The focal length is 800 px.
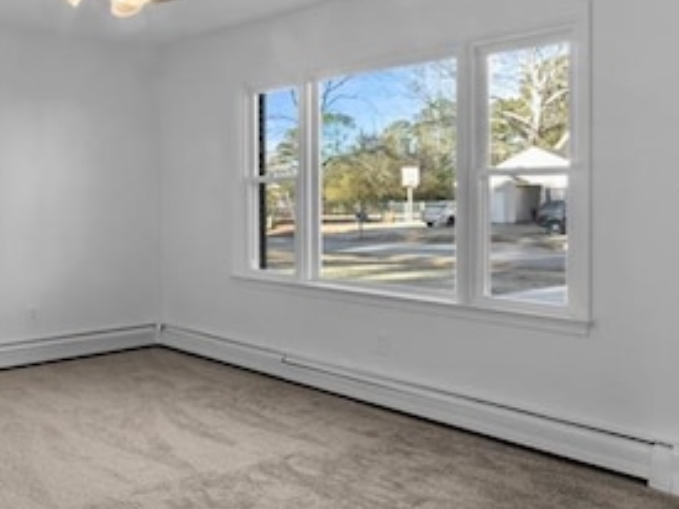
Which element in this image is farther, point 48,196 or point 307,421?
point 48,196

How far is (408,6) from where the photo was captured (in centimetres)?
471

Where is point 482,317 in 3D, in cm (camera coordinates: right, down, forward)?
(78, 33, 444)

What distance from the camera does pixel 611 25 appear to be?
12.2ft

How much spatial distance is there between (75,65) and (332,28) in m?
2.37

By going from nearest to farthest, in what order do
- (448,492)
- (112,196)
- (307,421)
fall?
(448,492)
(307,421)
(112,196)

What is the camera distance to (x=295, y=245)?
19.0ft

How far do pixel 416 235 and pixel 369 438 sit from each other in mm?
1301

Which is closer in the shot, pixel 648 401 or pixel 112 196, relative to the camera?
pixel 648 401

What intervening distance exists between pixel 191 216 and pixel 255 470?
318 centimetres

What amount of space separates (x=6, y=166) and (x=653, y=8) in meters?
4.72

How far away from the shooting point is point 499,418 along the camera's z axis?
14.0ft

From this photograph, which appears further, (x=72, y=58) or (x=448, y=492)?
(x=72, y=58)

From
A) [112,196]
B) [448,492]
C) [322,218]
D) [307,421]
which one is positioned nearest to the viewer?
[448,492]

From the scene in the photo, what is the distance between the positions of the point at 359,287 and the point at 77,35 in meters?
3.18

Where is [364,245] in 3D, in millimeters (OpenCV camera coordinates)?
(165, -72, 5393)

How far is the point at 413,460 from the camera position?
3.99m

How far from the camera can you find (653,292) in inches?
145

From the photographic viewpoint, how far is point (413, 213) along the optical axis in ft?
16.4

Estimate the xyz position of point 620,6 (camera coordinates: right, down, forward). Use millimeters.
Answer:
(1325, -1172, 3680)

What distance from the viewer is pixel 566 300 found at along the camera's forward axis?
13.4 feet

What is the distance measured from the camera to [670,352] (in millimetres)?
3636

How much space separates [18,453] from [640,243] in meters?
3.23
